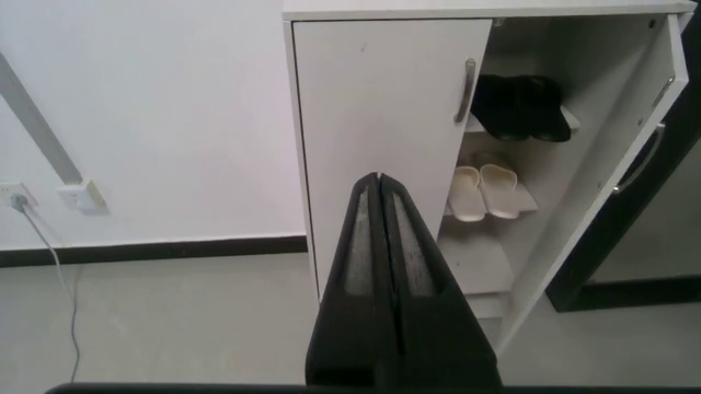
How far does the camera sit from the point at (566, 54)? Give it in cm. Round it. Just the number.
72
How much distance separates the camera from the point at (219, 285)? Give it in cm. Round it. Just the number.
111
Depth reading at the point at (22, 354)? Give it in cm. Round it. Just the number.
97
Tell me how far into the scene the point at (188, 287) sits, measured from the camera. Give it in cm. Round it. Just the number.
111
